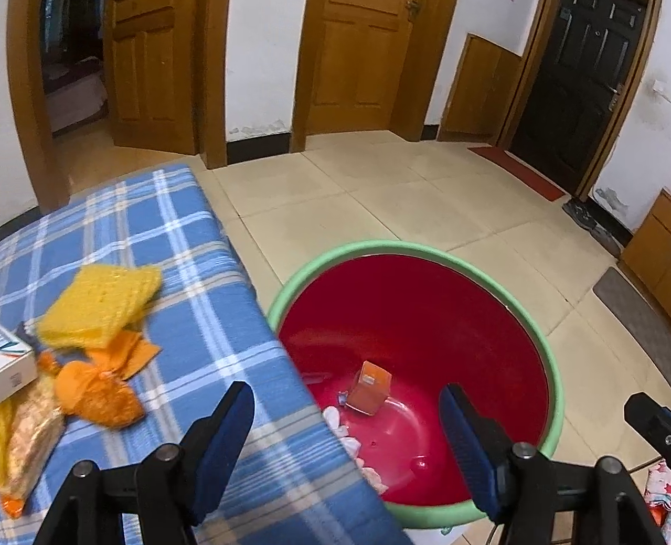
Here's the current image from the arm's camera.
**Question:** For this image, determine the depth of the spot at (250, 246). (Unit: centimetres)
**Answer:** The spot at (250, 246) sits about 109.5 cm away.

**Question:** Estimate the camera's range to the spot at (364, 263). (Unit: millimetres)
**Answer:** The depth is 299 mm.

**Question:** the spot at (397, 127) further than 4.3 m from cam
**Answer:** Nope.

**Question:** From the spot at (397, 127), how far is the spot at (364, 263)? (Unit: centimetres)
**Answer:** About 211.2 cm apart.

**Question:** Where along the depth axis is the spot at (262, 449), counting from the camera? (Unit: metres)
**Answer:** Looks like 0.143 m.

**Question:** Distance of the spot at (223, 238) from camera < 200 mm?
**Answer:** Nope.

